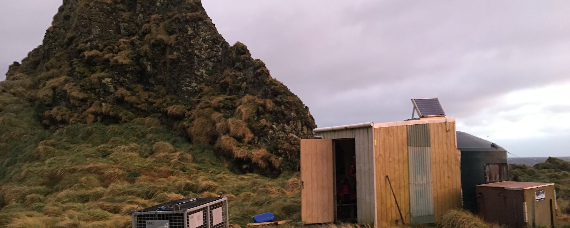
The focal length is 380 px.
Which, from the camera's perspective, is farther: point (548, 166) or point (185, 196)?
point (548, 166)

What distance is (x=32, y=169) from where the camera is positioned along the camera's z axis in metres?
15.4

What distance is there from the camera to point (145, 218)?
567 centimetres

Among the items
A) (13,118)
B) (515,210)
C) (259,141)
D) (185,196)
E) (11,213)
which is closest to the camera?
(515,210)

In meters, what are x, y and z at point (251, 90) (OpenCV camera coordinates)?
(-1.87, -1.31, 20.86)

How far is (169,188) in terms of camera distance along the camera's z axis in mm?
13336

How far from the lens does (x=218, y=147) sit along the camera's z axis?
61.2 feet

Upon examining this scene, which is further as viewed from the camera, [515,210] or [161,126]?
[161,126]

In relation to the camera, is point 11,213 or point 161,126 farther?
point 161,126

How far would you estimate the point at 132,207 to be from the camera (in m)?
10.6

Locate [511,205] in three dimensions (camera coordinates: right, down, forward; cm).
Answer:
(494, 201, 823)

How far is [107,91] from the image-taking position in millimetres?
22656

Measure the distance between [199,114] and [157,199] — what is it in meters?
9.33

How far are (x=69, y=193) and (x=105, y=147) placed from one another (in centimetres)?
625

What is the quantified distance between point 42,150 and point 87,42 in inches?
346

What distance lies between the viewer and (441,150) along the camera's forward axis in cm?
918

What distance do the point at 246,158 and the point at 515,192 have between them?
38.2 feet

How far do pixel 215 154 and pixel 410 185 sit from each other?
11.8 meters

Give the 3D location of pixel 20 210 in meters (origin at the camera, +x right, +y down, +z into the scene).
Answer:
(-7.75, 2.83, 11.03)

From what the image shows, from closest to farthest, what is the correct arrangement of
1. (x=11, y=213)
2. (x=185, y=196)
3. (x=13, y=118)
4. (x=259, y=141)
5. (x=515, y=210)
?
(x=515, y=210), (x=11, y=213), (x=185, y=196), (x=259, y=141), (x=13, y=118)

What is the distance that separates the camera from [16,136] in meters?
20.8

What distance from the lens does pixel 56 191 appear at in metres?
13.7

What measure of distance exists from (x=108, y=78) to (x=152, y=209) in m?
19.3
